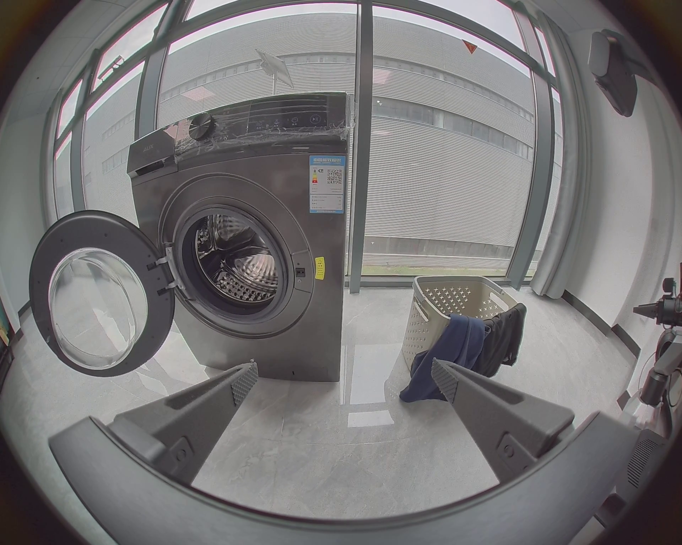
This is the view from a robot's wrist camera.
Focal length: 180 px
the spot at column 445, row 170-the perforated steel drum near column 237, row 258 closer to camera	the perforated steel drum near column 237, row 258
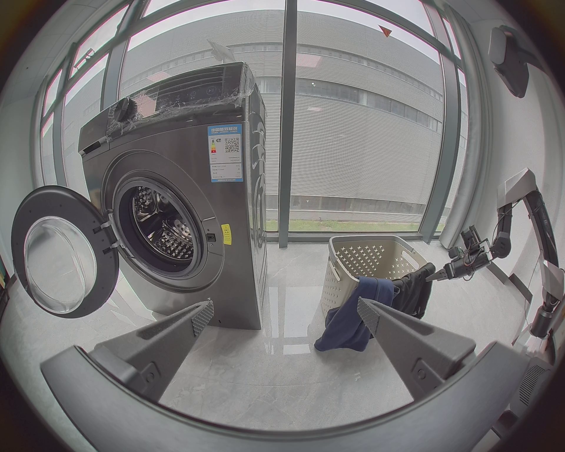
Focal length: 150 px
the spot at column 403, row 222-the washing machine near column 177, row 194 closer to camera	the washing machine near column 177, row 194
